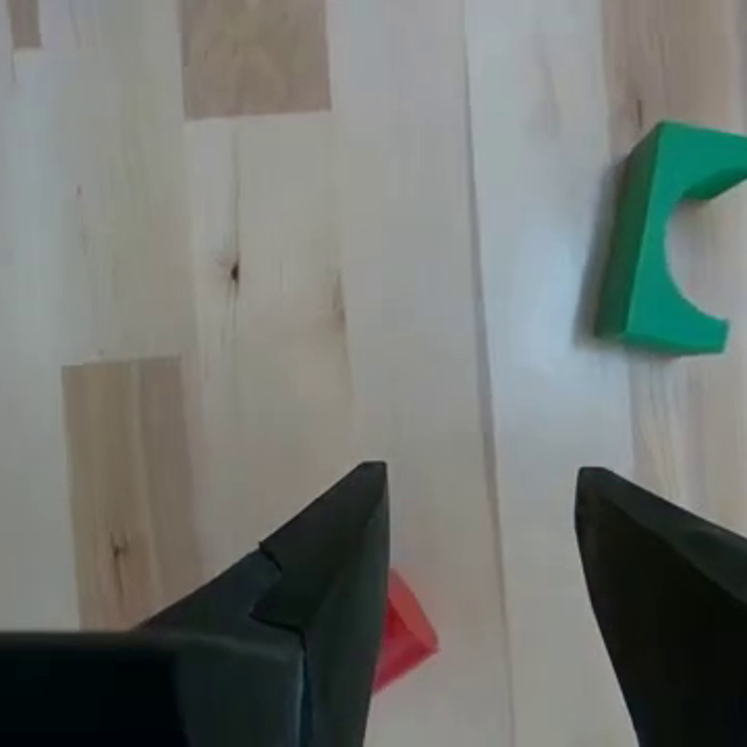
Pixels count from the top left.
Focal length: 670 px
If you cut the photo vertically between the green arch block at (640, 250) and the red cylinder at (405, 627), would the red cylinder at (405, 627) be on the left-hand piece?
yes

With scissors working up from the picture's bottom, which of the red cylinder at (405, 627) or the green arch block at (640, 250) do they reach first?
the red cylinder

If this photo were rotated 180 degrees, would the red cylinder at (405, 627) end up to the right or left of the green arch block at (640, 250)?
right

